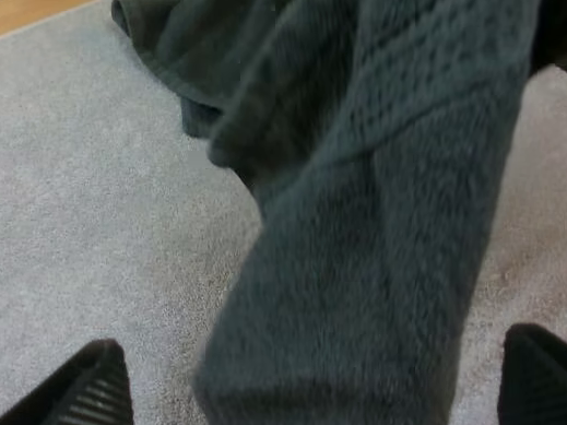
In the real scene, the spot at pixel (556, 372) and the hanging towel at (204, 33) are separated by 546 millimetres, point to point.
The estimated depth of the spot at pixel (10, 72) from the camera is 575 millimetres.
In this image, the depth of the hanging towel at (204, 33) is roughly 589 millimetres.
The distance from the camera to the spot at pixel (119, 160) comes out to 531 millimetres.
Taking depth into account, the spot at pixel (129, 226) and the spot at pixel (119, 160) are 66 millimetres apart.
The camera is separated from the spot at pixel (14, 219) by 487 millimetres.
Relative to the camera, the spot at pixel (556, 372) sits at a depth of 83 millimetres.
